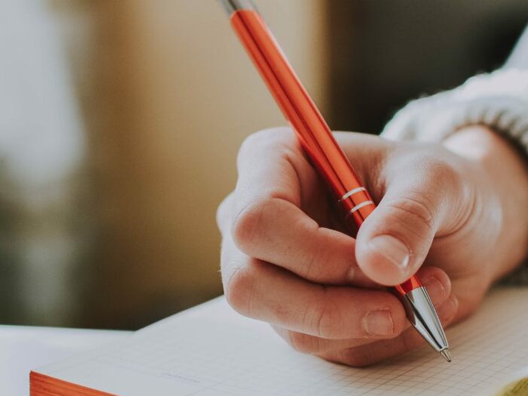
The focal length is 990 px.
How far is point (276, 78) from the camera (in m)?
0.300
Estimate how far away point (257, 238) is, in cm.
27.9
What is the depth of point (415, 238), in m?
0.272
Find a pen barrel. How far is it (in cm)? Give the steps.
Location: (306, 122)
Endpoints: (230, 1), (409, 291)
Apparent span = sqrt((409 - 230)^2 + (291 - 1)^2) = 341 px
True span ≈ 10.3 cm
Distance from the camera = focal length * true span / apparent span = 990 * 10.3 / 341 = 29.9 cm
